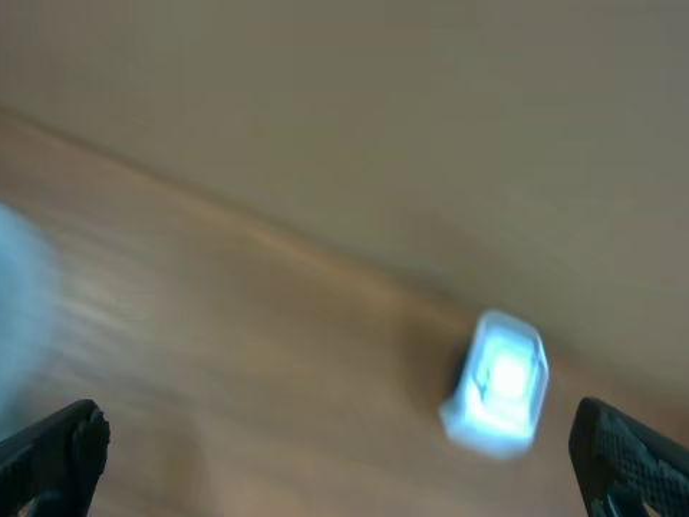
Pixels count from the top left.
<question>I'd like the distance from the camera to the spot at column 540, row 94. Measure in mm. No need to be exact.</question>
<answer>around 396 mm</answer>
<question>Say the depth of the spot at column 520, row 476. Measure in mm. No need to be exact.</question>
<answer>around 561 mm</answer>
<question>How far is the spot at column 22, row 328 from where the picture was taken in mm? No need to be exact.</question>
<answer>around 460 mm</answer>
<question>Quick one: depth of the spot at column 510, row 404 in mm? No need to be exact.</question>
<answer>around 528 mm</answer>
